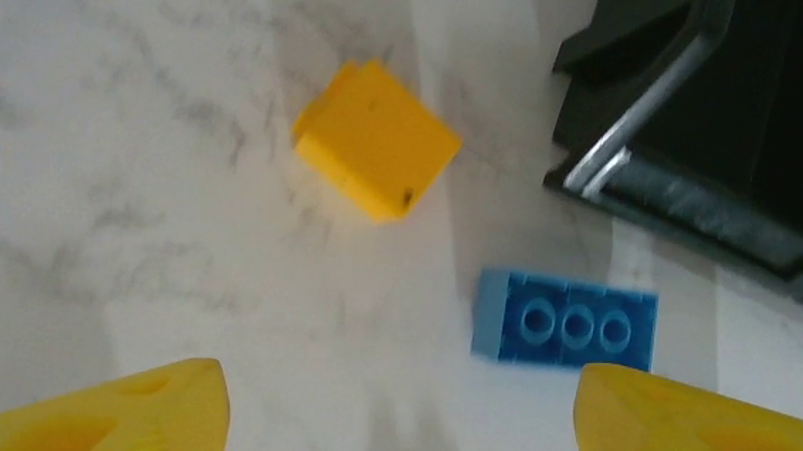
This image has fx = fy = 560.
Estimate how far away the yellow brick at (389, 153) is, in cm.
16.8
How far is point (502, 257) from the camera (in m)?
0.210
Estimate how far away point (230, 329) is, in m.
0.180
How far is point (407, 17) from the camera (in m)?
0.203
